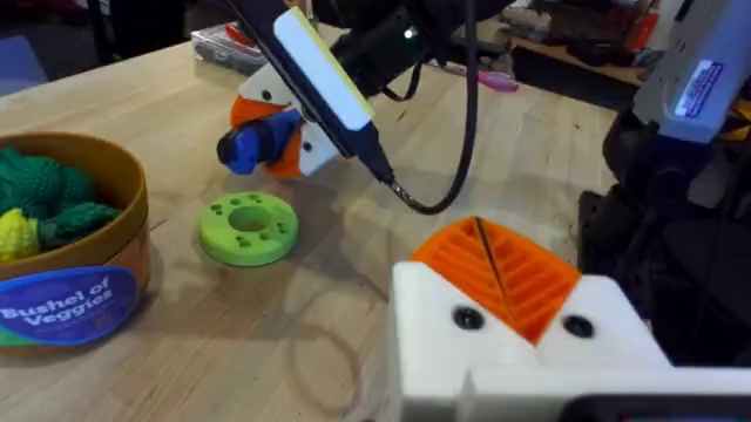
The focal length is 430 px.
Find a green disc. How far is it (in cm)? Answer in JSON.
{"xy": [249, 220], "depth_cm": 41.1}
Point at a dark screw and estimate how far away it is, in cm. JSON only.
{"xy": [467, 318], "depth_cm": 11.5}
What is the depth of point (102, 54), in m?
2.445
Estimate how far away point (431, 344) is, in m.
0.105
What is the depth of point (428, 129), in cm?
65.4
